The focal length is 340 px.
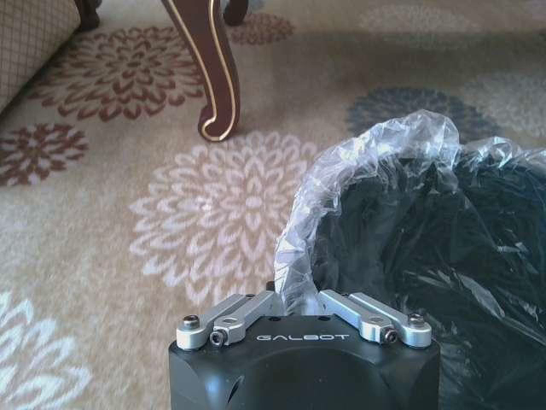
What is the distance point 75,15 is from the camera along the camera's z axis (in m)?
1.053

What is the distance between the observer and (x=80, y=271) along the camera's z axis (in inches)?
21.18

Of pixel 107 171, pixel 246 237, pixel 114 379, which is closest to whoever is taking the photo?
pixel 114 379

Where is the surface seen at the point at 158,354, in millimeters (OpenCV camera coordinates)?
(-158, 196, 455)

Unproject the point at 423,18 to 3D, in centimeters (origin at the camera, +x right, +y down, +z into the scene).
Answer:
(58.6, -75.3, 131.4)

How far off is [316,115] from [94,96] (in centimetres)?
59.0

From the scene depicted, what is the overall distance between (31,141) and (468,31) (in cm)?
144.4

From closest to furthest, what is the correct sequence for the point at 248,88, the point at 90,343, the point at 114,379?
the point at 114,379, the point at 90,343, the point at 248,88

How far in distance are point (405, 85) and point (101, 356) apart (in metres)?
0.958

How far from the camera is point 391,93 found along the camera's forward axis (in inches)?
36.26

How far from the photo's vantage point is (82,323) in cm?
48.1

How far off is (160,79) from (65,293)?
663 mm

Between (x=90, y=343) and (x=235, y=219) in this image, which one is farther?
(x=235, y=219)

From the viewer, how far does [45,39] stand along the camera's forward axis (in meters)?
0.905

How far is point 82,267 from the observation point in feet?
1.777

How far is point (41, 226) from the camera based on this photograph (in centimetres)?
59.6

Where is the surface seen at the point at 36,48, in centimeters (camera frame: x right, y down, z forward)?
(-61.8, -41.9, 86.5)

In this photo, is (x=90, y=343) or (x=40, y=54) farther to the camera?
(x=40, y=54)

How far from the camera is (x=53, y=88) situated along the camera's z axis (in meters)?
0.910

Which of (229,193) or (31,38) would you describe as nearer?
(229,193)

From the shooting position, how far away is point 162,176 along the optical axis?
68.8 centimetres

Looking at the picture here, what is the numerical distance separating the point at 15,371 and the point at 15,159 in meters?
0.476

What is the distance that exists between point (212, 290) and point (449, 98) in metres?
0.814
